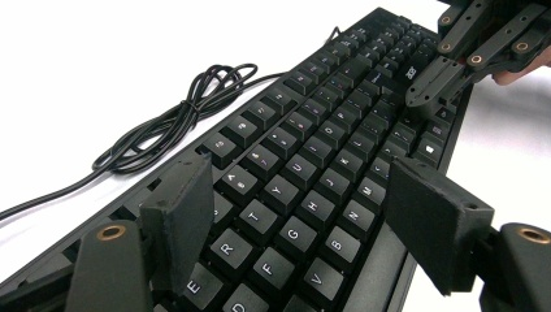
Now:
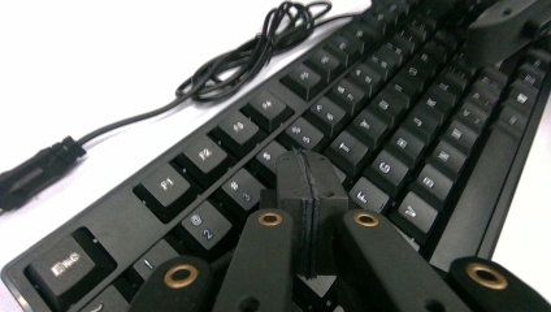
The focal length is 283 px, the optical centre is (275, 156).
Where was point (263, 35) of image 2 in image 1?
[187, 101]
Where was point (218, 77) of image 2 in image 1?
[140, 146]
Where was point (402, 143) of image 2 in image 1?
[313, 206]
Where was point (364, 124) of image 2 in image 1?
[275, 190]
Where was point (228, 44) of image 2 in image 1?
[154, 110]
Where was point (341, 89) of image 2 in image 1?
[255, 155]
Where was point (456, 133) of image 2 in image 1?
[366, 191]
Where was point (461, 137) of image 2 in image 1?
[371, 194]
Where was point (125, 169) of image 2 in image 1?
[24, 256]
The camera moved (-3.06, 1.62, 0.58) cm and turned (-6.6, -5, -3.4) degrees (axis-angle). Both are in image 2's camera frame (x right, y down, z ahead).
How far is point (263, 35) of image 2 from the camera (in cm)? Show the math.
Match in image 1: (187, 101)
Lens distortion: small
Corrected for the turn = (187, 101) rotated by (6.6, 5, 3.4) degrees = (216, 63)
Shift in x = 216 − 263 = -47 px
Pixels from centre = 216 − 275 = -59 px
Depth = (focal length × move right − pixels from centre × move ahead) ÷ shift = (283 × (-3.06) − (-59) × 0.58) ÷ (-47) = (-865.98 − (-34.22)) ÷ (-47) = -831.76 ÷ (-47) = 17.7 cm
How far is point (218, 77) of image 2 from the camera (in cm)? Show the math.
Match in image 1: (140, 146)
Lens distortion: small
Corrected for the turn = (140, 146) rotated by (6.6, 5, 3.4) degrees = (170, 107)
Shift in x = 170 − 218 = -48 px
Pixels from centre = 170 − 275 = -105 px
Depth = (focal length × move right − pixels from centre × move ahead) ÷ shift = (283 × (-3.06) − (-105) × 0.58) ÷ (-48) = (-865.98 − (-60.9)) ÷ (-48) = -805.08 ÷ (-48) = 16.8 cm
